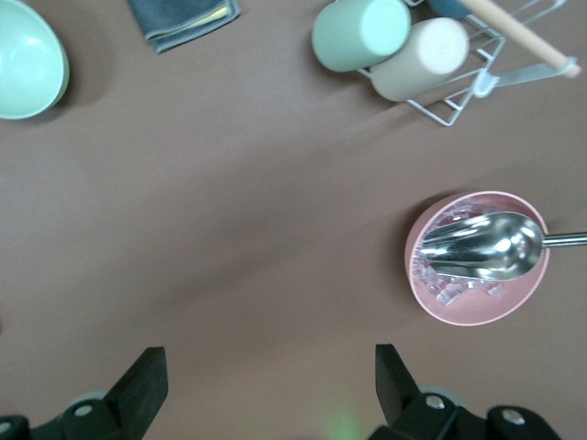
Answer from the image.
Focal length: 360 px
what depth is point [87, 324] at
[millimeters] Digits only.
570
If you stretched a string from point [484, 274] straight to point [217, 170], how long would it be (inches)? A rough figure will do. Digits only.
16
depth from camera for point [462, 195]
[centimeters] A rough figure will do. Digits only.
46
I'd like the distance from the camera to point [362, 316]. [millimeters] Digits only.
600
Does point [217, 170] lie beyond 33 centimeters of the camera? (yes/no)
Yes.
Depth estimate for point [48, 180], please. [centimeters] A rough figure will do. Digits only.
51
